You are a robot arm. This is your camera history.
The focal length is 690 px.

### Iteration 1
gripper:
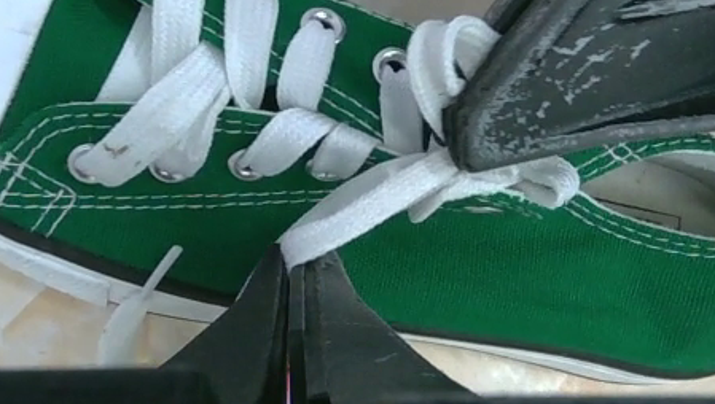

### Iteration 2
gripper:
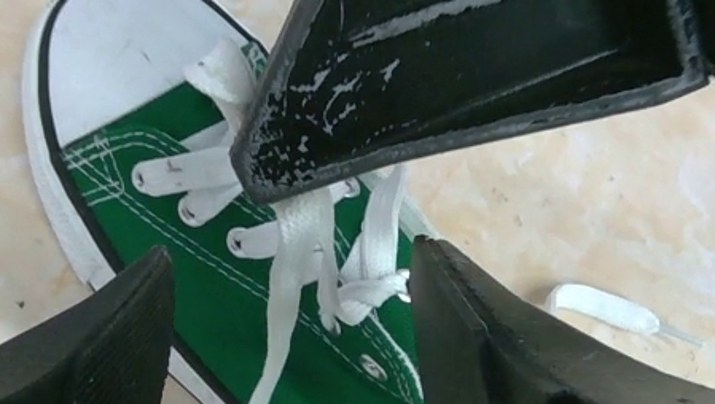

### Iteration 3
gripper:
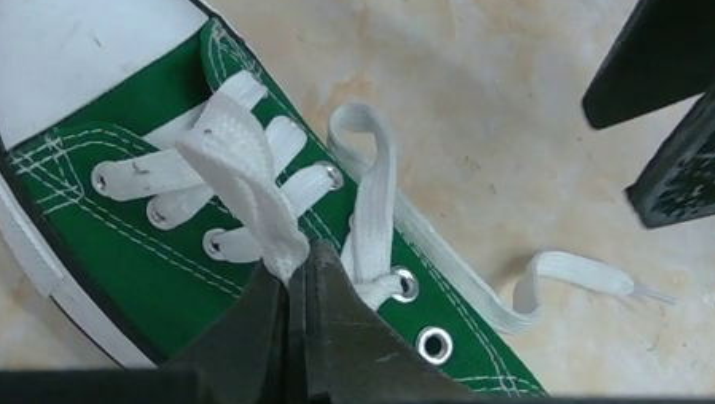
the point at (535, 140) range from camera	29.5 centimetres
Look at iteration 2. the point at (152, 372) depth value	11.3 centimetres
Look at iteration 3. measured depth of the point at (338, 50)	26.7 centimetres
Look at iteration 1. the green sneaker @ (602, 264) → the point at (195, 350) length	11.3 centimetres
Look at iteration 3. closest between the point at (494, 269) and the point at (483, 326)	The point at (483, 326)
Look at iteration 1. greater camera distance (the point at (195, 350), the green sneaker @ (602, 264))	The green sneaker @ (602, 264)
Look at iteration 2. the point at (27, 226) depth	21.8 centimetres
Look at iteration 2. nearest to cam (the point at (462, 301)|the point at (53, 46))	The point at (462, 301)
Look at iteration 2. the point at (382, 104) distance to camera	12.4 centimetres
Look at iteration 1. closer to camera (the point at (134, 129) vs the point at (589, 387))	The point at (134, 129)
